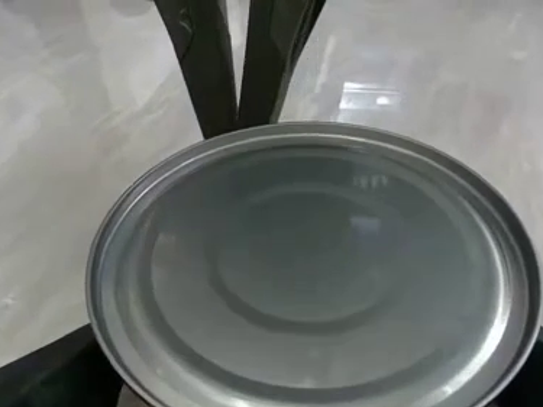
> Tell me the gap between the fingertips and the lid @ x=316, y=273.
That's about 0.8 in.
